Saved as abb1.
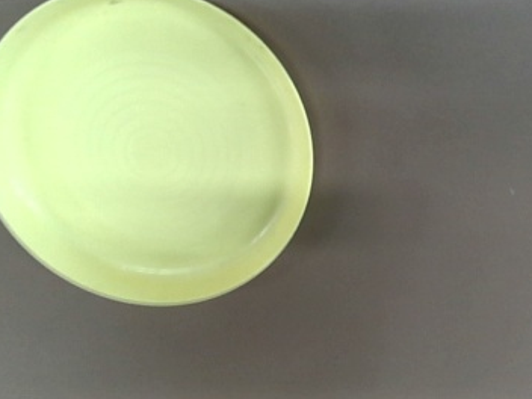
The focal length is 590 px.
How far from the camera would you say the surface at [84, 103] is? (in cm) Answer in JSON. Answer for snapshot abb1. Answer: {"result_cm": 33.6}
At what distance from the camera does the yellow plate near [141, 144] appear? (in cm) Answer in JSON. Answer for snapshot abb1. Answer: {"result_cm": 34.3}
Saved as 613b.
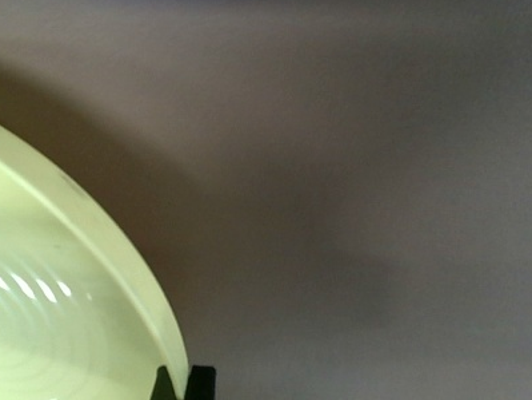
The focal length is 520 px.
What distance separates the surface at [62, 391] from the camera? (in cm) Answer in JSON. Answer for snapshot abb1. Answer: {"result_cm": 41.5}
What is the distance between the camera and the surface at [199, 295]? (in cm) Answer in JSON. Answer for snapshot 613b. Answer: {"result_cm": 17.3}
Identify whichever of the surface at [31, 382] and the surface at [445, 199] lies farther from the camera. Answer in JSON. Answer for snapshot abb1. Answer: {"result": "surface at [31, 382]"}
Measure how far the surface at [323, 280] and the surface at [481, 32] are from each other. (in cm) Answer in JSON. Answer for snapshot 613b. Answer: {"result_cm": 8.3}
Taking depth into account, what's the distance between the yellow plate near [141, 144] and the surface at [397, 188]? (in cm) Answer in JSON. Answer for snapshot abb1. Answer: {"result_cm": 15.3}
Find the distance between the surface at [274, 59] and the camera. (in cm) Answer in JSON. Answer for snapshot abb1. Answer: {"result_cm": 31.8}
